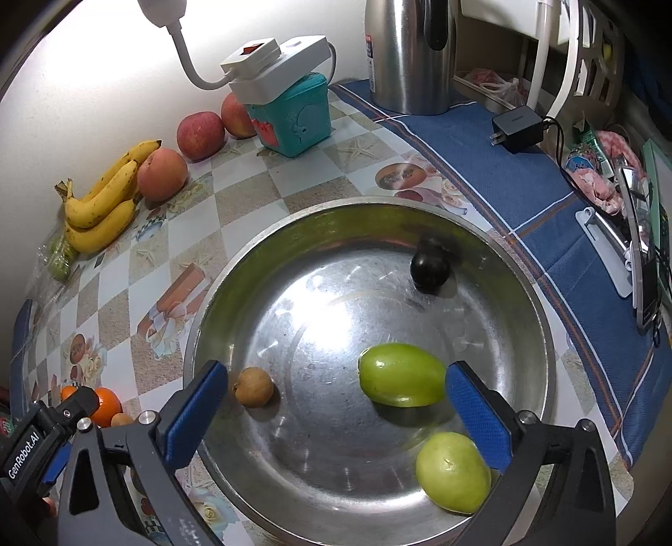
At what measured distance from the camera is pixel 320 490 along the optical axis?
0.127m

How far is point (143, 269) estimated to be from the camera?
0.227 meters

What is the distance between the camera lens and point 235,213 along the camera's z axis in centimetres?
23.6

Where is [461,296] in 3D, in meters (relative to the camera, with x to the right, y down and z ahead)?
(0.092, 0.005, 0.170)

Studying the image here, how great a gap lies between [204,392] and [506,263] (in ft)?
0.601

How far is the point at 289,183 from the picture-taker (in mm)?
245

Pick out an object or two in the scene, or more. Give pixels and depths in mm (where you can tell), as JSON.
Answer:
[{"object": "steel bowl", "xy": [541, 303]}, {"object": "brown longan", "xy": [253, 387], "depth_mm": 141}, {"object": "dark cherry", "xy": [429, 267], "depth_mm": 161}, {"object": "steel kettle", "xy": [409, 54]}, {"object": "power strip", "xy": [275, 65]}, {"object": "charger", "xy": [519, 128], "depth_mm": 206}]

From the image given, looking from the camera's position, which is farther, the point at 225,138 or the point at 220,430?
the point at 225,138

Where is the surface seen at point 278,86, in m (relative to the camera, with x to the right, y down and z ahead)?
(-0.052, -0.185, 0.178)

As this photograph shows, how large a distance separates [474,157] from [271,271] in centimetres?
25.4

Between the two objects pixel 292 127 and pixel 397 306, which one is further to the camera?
pixel 292 127

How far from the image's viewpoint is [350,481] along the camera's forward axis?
0.421 feet

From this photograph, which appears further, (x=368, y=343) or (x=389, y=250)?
(x=389, y=250)

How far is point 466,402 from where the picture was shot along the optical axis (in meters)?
0.084

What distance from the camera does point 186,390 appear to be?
8.0cm

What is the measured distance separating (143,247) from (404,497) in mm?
348

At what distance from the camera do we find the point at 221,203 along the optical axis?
0.809ft

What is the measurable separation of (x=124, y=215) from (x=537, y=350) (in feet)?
1.497
